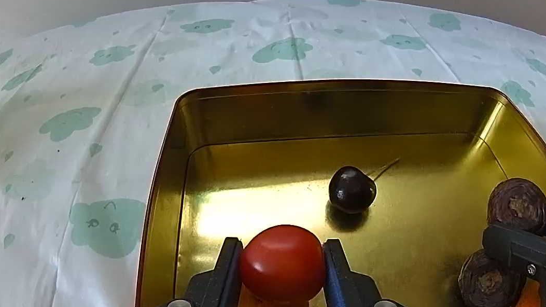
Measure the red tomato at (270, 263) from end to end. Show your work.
Physical size ≈ 2.9 cm
Edges: (239, 263), (324, 263)
Size in the image = 324 − 239 = 85 px
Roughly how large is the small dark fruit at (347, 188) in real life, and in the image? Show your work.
Physical size ≈ 2.7 cm
Edges: (332, 177), (370, 205)
Size in the image = √((370 − 332)² + (205 − 177)²) = 47 px
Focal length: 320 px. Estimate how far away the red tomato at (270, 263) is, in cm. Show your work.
Depth = focal length × physical size / size in the image = 320 × 2.9 / 85 = 10.9 cm
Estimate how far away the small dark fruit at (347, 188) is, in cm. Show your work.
Depth = focal length × physical size / size in the image = 320 × 2.7 / 47 = 18.4 cm
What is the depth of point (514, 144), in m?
0.192
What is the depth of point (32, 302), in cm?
13.7
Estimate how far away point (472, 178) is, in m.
0.205
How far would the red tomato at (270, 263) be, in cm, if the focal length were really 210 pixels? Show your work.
Depth = focal length × physical size / size in the image = 210 × 2.9 / 85 = 7.2 cm
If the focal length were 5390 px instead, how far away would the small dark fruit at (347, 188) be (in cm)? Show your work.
Depth = focal length × physical size / size in the image = 5390 × 2.7 / 47 = 309.6 cm
